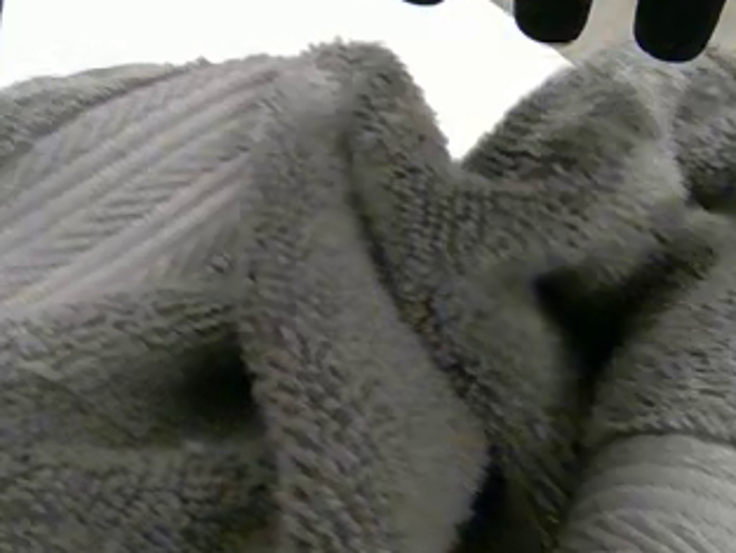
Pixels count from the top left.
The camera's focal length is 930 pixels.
What distance separates the spot at pixel (466,88) from the camera? Round it.
53 centimeters
distance from camera to the spot at pixel (443,29)? Round it.
61 centimeters
Could you estimate how far the spot at pixel (304,22) is from the camera? Round it.
50 centimeters
Please verify whether the lens is less than 24 centimeters from the spot at pixel (492,74).
Nope
how far between the spot at pixel (304,22) and the spot at pixel (492,74)
Round it.
14 centimeters
How far is the spot at pixel (466,88) away from the spot at pixel (443,29)? Round it.
10 centimeters
